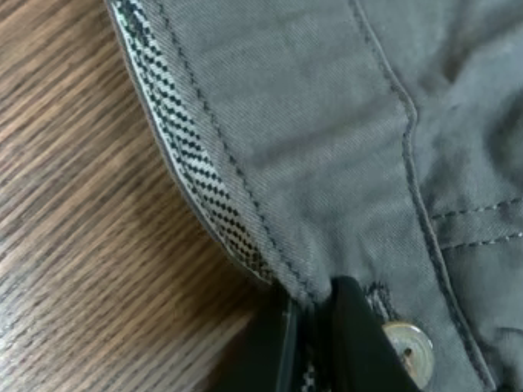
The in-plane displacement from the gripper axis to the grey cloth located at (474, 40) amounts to 0.036 meters right and 0.040 meters up.
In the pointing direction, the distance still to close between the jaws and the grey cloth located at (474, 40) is 0.039 meters.
